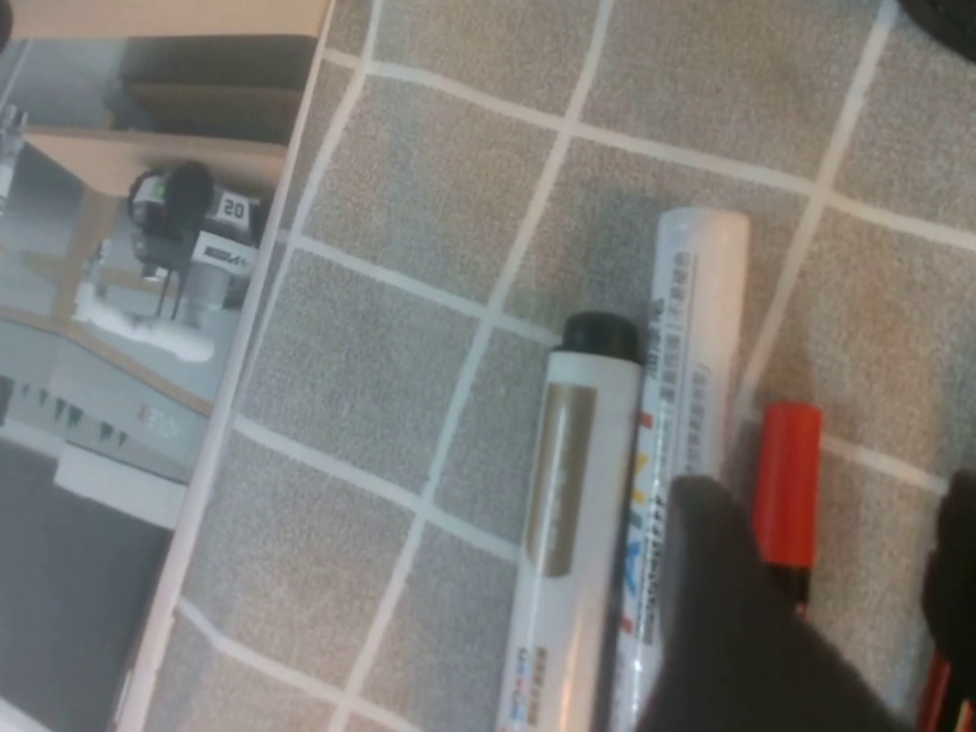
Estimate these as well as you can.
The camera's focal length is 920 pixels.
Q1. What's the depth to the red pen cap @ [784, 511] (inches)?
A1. 5.7 in, roughly.

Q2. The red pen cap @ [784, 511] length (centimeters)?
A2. I'd put the red pen cap @ [784, 511] at 2.6 cm.

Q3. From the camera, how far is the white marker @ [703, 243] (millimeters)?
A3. About 150 mm.

